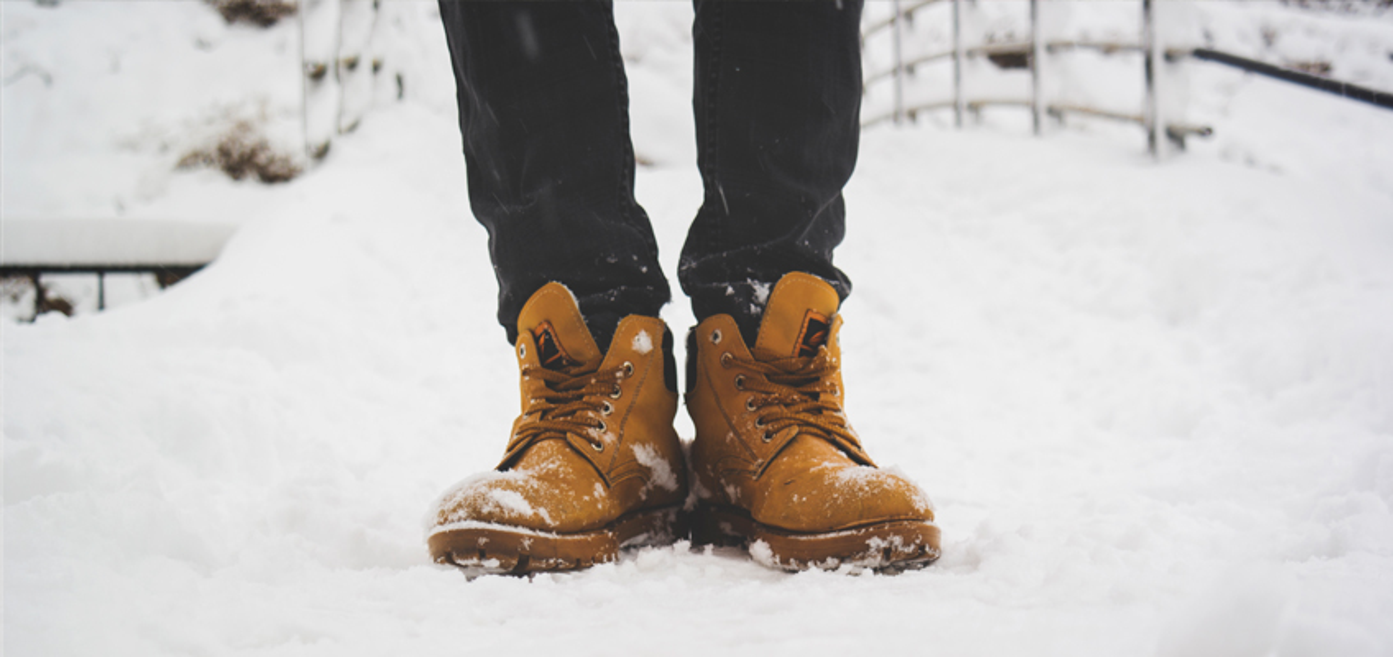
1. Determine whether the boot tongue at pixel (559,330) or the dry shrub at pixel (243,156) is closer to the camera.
boot tongue
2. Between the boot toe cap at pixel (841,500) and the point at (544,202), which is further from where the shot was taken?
point at (544,202)
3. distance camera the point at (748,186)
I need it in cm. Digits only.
53.0
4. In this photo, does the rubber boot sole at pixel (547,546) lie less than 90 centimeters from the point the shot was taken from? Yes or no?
Yes.
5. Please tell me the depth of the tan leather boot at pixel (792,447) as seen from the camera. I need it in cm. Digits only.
52.1
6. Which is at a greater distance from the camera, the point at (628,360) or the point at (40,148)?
point at (40,148)
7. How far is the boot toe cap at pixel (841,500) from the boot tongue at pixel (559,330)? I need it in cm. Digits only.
21.1
